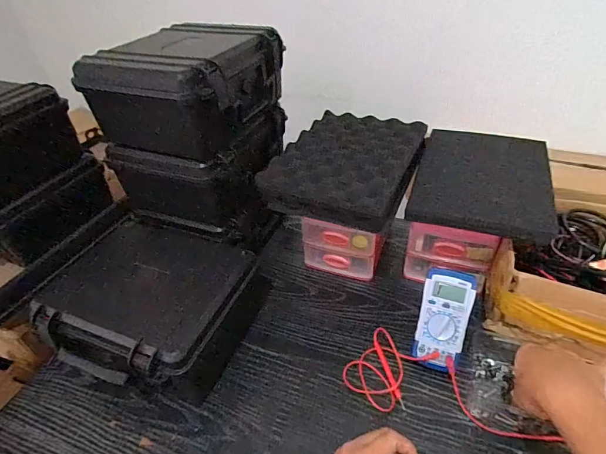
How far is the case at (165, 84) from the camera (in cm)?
61.1
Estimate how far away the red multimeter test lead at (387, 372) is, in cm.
52.6
